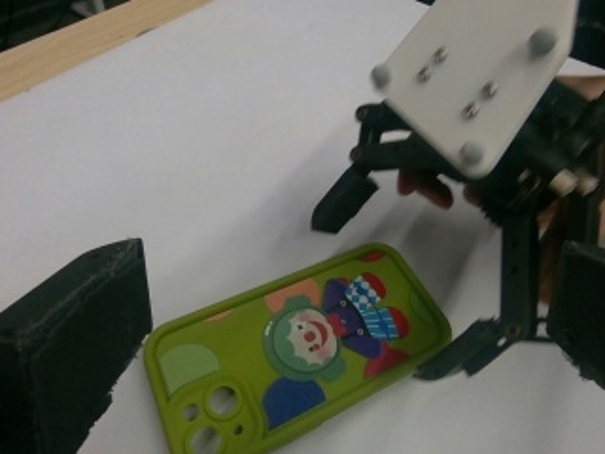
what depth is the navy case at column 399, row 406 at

Not in view

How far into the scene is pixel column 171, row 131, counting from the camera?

31.2 cm

